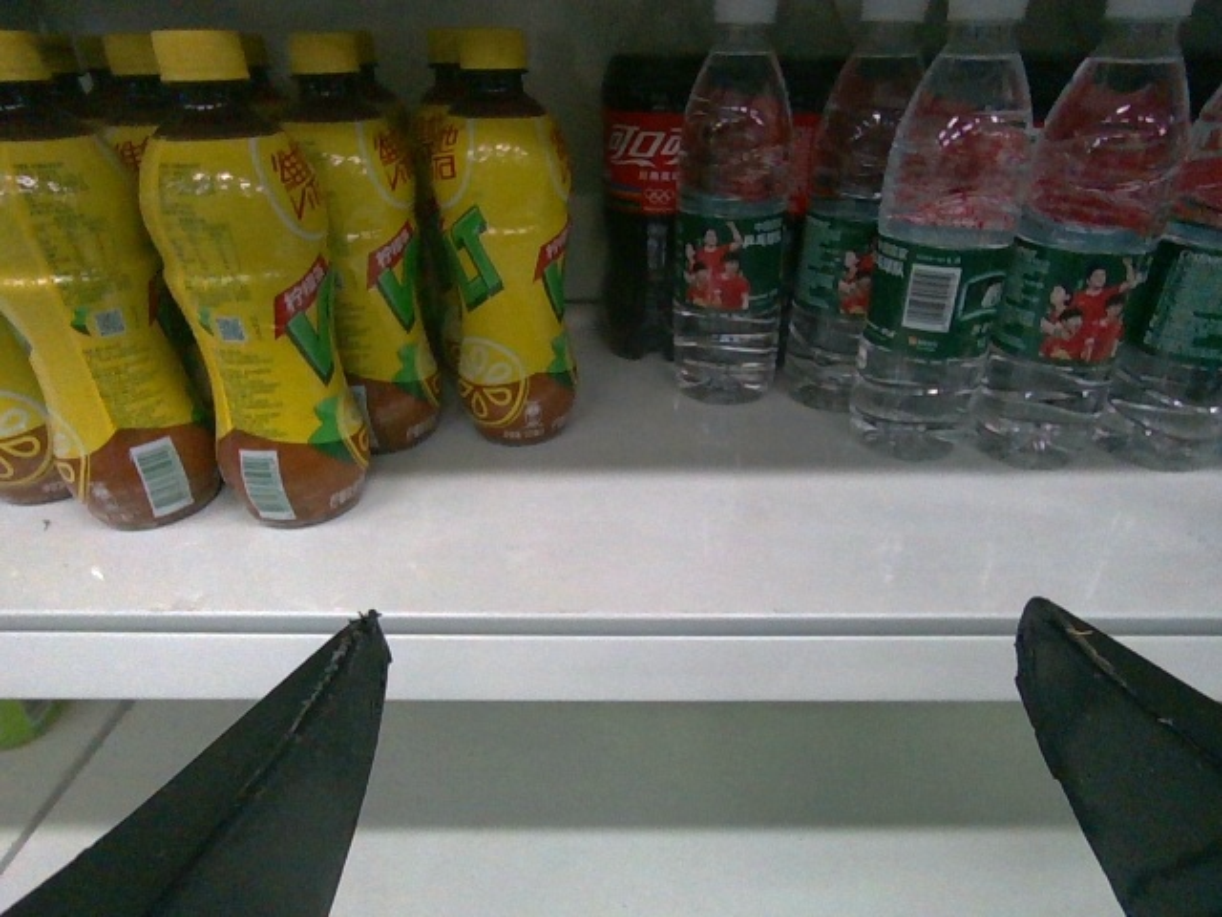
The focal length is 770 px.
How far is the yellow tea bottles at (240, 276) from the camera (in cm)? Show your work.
Physical size ≈ 6.3 cm
Edge pixels: (173, 297), (329, 250)
Size in the image = √((329 - 173)² + (297 - 250)²) = 163 px
Distance = focal length · physical size / size in the image = 770 · 6.3 / 163 = 29.8 cm
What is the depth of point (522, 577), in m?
0.336
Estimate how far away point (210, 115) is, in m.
0.281
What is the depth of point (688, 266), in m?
0.445
